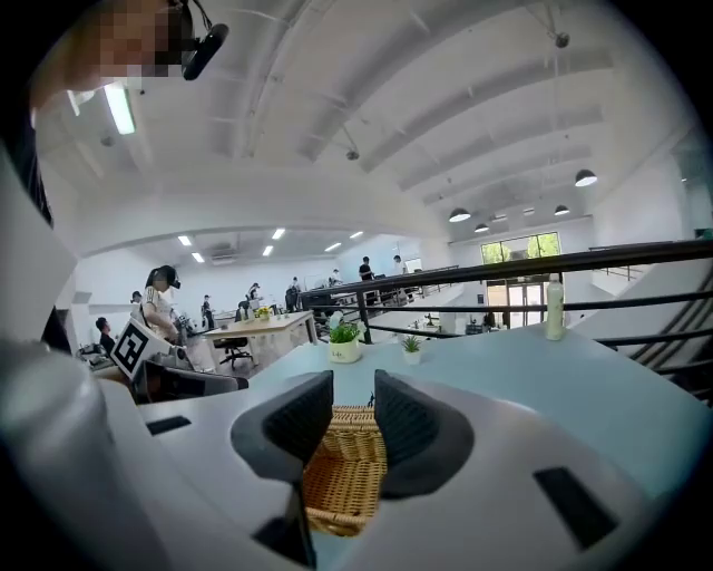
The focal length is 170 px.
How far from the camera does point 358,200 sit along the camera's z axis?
363.3 centimetres

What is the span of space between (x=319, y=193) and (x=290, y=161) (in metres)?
0.828

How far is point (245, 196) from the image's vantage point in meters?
2.198

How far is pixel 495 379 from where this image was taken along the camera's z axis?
311 mm

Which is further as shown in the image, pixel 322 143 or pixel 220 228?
pixel 322 143

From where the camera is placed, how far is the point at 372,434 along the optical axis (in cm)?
19.5

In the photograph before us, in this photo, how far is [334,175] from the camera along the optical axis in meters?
3.170

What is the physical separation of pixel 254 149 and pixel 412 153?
319.8cm

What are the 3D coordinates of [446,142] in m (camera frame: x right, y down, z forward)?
(1.929, -3.104, 2.661)

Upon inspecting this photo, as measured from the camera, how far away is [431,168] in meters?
3.522

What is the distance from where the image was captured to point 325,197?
3115 millimetres

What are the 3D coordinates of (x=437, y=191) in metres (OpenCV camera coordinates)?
(2.462, -2.916, 4.379)

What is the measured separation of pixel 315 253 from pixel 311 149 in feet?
11.514

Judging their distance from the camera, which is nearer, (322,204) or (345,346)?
(345,346)

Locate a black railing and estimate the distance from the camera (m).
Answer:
(501, 271), 0.665 m

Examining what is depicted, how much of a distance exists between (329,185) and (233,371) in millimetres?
3820

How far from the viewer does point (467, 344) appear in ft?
1.741

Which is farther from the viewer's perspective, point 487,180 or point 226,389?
point 487,180
